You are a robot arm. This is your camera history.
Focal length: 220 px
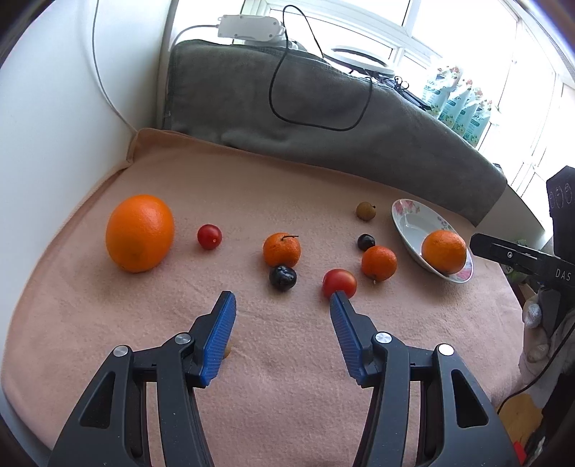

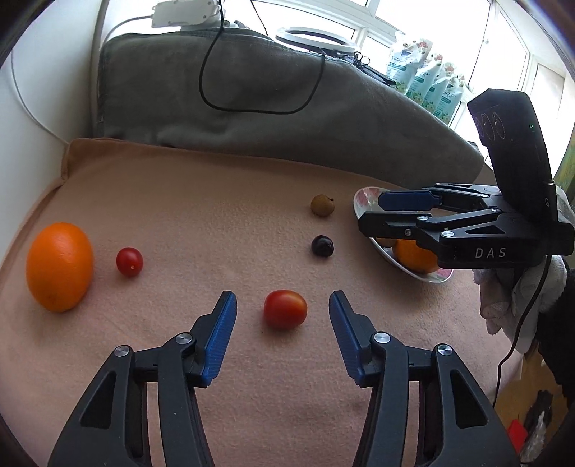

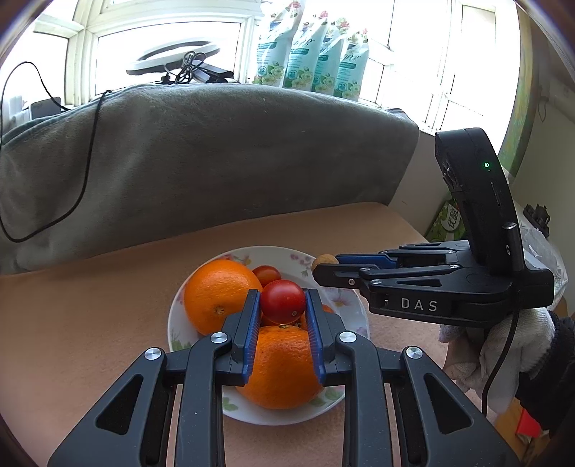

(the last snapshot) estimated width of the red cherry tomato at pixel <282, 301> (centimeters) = 2.3
